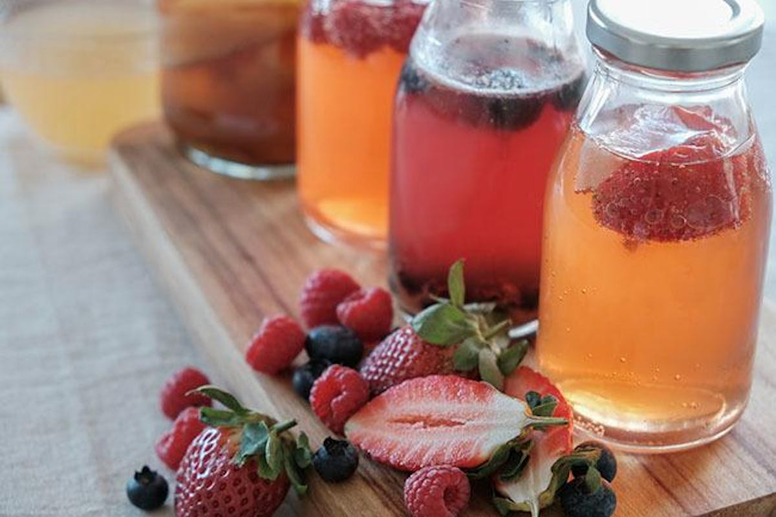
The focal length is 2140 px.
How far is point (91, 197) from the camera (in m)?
0.611
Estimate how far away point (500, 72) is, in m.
0.478
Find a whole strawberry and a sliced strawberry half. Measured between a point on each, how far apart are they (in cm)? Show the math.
Whole strawberry: at (240, 463), depth ≈ 44.3 cm
Sliced strawberry half: at (439, 423), depth ≈ 44.7 cm
Offset across the image ≈ 4.2 cm
Depth offset = 44.7 − 44.3 = 0.4 cm
Straight-line distance = √(offset across the image² + depth offset²) = √(4.2² + 0.4²) = 4.2 cm
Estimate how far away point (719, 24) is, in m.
0.424
